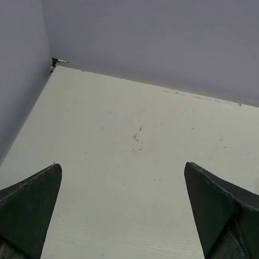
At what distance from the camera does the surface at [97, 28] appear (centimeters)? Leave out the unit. 63.3
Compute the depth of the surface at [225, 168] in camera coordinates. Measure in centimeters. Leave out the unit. 56.5
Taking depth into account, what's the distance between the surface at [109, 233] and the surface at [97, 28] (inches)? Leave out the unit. 22.0
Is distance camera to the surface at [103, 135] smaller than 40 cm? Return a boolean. false
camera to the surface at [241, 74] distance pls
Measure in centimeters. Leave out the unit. 67.3
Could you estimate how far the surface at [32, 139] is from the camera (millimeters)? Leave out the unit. 534
